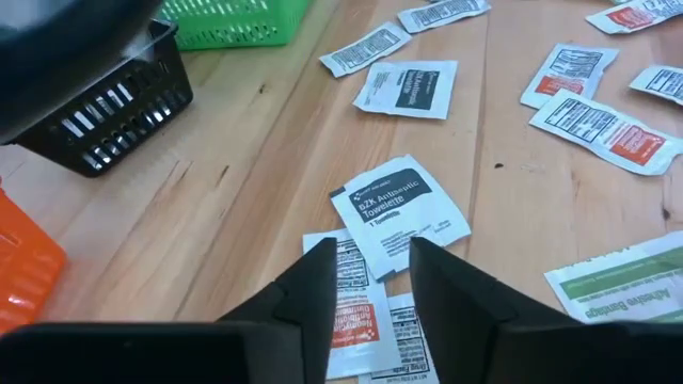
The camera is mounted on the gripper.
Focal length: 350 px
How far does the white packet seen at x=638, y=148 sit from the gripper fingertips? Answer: approximately 5.7in
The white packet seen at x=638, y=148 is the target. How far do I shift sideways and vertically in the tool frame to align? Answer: right: 5.1in, up: 0.8in
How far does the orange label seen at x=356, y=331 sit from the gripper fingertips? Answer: approximately 1.8in
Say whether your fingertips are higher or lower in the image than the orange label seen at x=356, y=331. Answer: higher
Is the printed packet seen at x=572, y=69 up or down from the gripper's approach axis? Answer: up
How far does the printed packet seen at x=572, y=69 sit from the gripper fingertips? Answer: approximately 7.1in
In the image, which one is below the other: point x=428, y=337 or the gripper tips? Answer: point x=428, y=337
